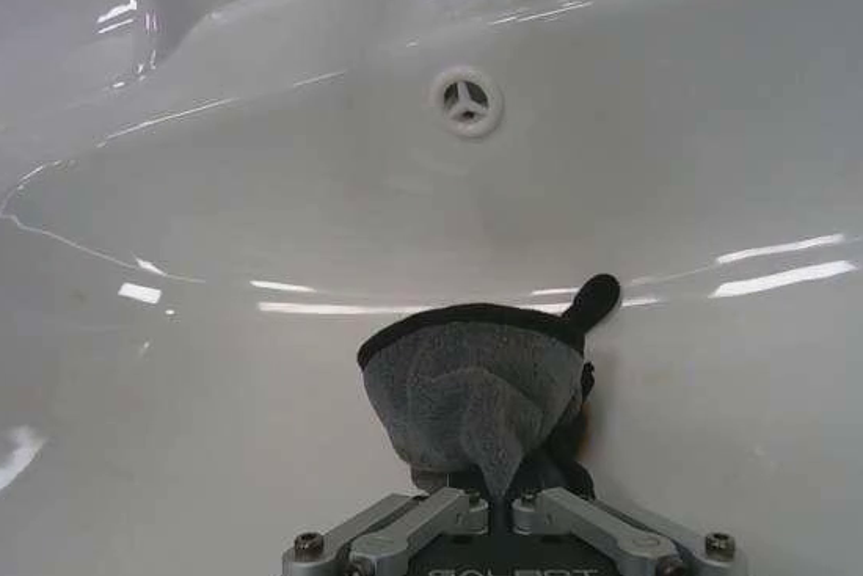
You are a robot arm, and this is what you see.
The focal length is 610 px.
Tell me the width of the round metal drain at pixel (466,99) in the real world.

2.5 centimeters.

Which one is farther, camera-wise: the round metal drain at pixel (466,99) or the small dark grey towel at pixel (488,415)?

The round metal drain.

